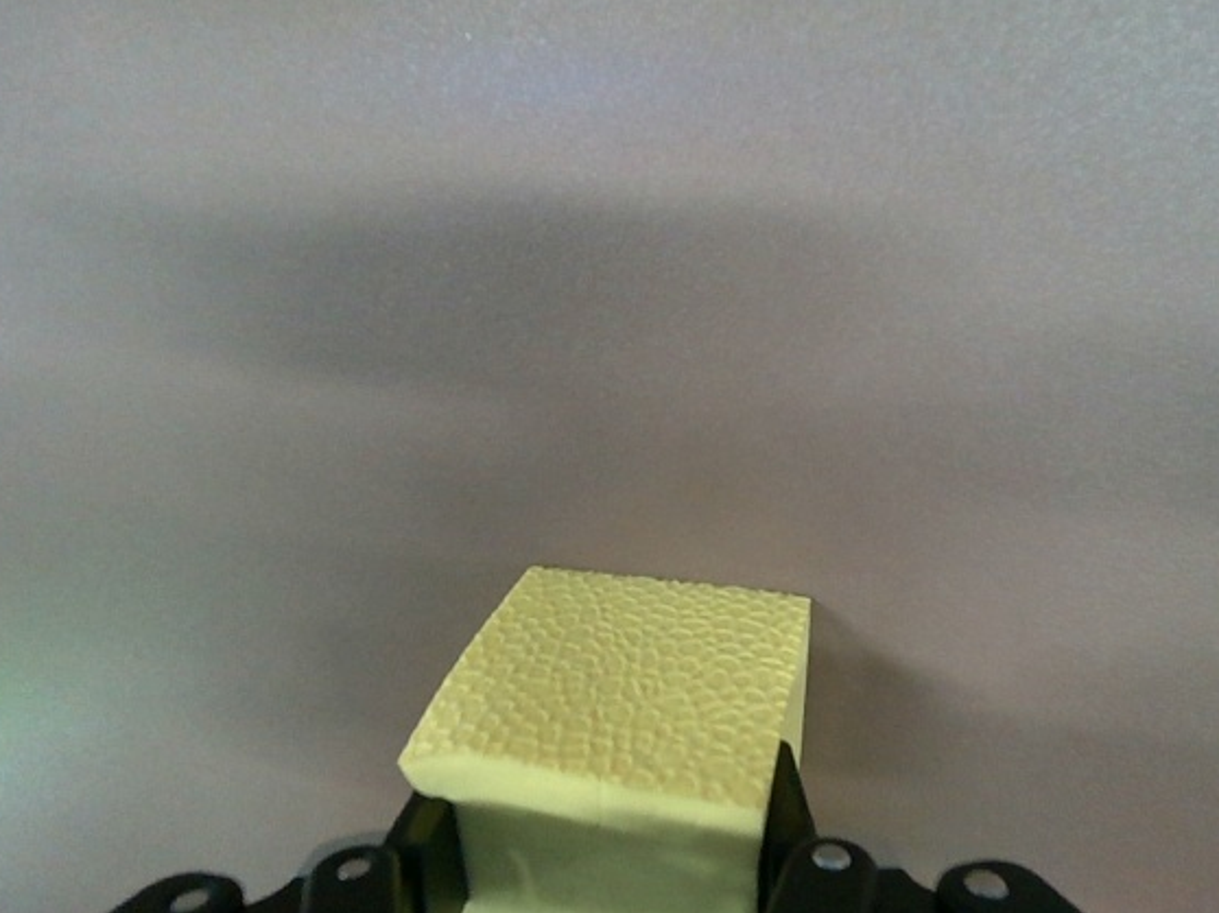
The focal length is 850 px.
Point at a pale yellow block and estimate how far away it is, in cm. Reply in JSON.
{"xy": [601, 734], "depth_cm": 12.9}
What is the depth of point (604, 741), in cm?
12.8
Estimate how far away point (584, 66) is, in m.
0.146
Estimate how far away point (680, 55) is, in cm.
14.1
